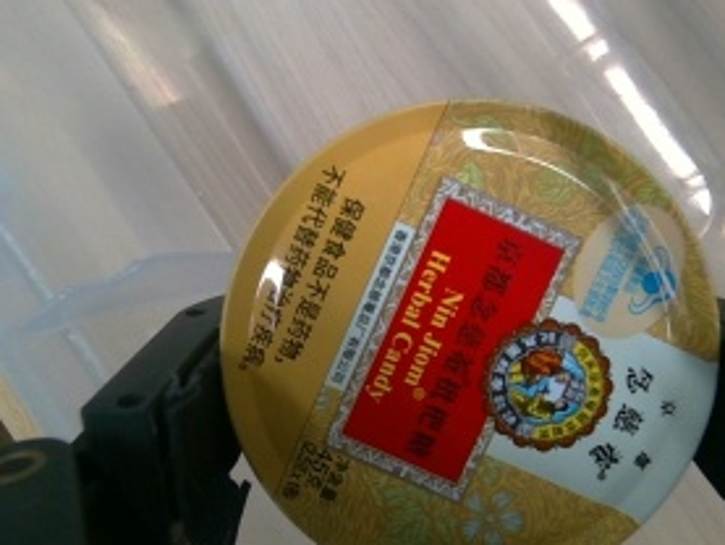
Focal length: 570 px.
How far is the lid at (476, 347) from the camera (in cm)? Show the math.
Actual size ≈ 6.5 cm
Endpoints: (223, 347), (718, 347)
Apparent size = 718 − 223 = 495 px
Depth = focal length × actual size ÷ apparent size = 570 × 6.5 ÷ 495 = 7.5 cm
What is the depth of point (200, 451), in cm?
7.2
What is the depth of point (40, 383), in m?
0.189
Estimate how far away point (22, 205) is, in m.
0.186
